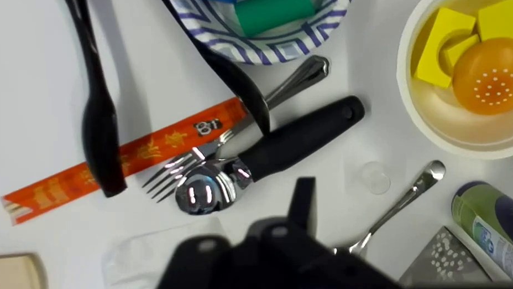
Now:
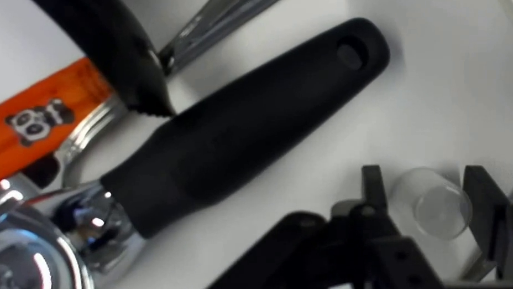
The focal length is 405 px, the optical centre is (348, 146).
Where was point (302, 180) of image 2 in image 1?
[319, 162]
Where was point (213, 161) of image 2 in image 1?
[286, 153]
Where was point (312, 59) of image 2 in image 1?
[331, 114]
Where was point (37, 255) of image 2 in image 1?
[207, 186]
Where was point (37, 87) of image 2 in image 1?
[207, 112]
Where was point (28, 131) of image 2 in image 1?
[202, 131]
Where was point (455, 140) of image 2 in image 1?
[391, 151]
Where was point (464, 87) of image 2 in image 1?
[397, 127]
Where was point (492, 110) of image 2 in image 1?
[409, 139]
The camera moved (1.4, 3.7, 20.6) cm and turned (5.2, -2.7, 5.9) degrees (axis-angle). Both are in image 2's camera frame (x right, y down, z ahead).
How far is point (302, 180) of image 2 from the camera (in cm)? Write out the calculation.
Match in image 1: (319, 162)
Lens distortion: small
Without the rotation = (319, 162) rotated by (-5.2, 2.7, -5.9) degrees = (342, 201)
Shift in x = 342 - 302 = 40 px
Pixels from centre = 342 - 348 = -6 px
Depth = (focal length · move right - pixels from centre · move ahead) / shift = (405 · 1.4 - (-6) · 20.6) / 40 = (567 - (-123.6)) / 40 = 690.6 / 40 = 17.3 cm
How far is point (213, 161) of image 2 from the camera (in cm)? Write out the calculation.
Match in image 1: (286, 153)
Lens distortion: small
Without the rotation = (286, 153) rotated by (-5.2, 2.7, -5.9) degrees = (308, 195)
Shift in x = 308 - 213 = 95 px
Pixels from centre = 308 - 348 = -40 px
Depth = (focal length · move right - pixels from centre · move ahead) / shift = (405 · 1.4 - (-40) · 20.6) / 95 = (567 - (-824)) / 95 = 1391 / 95 = 14.6 cm
